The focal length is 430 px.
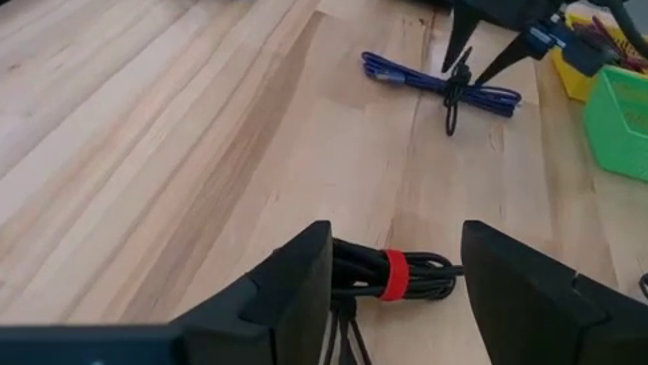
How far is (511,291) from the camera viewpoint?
78 millimetres

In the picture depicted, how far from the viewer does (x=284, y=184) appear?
1.080 feet

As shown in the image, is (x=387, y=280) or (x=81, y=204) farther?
(x=81, y=204)

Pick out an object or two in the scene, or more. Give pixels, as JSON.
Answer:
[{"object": "red tie", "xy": [395, 275]}]

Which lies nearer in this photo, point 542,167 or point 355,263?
point 355,263

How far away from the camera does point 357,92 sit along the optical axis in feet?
1.368

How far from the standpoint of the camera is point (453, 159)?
0.380 m

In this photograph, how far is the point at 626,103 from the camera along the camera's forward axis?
448 mm

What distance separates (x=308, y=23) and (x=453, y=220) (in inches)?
11.10

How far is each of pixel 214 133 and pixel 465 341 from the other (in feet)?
0.782

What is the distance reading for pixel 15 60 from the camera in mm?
362

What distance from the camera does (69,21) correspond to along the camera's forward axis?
1.337 feet

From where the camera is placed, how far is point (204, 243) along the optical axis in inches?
11.31

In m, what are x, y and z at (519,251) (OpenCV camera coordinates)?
(0.039, 0.014, 0.084)

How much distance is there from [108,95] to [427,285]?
287 mm

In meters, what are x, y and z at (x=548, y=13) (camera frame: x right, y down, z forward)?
(0.173, -0.130, 0.313)

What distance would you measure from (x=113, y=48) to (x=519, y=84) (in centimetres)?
42.4

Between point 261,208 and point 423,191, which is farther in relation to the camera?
point 423,191
